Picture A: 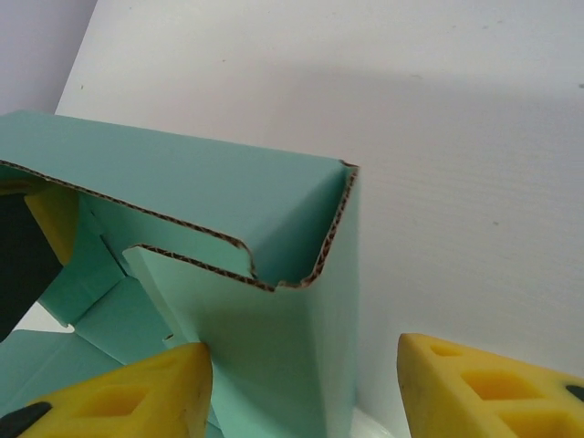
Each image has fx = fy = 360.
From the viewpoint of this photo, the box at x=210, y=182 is 74 mm away.
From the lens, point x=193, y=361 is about 82 mm away.
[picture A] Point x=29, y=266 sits 112 mm from the camera.
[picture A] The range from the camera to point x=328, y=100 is 188 mm.
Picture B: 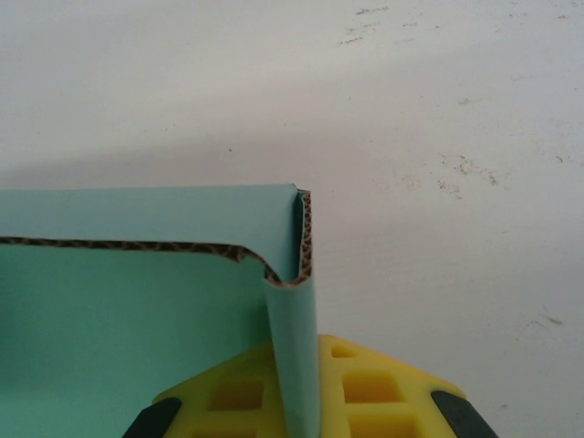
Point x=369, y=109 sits 203 mm from the camera.
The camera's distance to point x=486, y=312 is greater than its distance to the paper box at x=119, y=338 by 61 mm.
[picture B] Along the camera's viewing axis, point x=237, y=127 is 208 mm out.
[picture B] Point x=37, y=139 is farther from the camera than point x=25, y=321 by 140 mm.
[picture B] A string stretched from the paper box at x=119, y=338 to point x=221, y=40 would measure 219 mm.
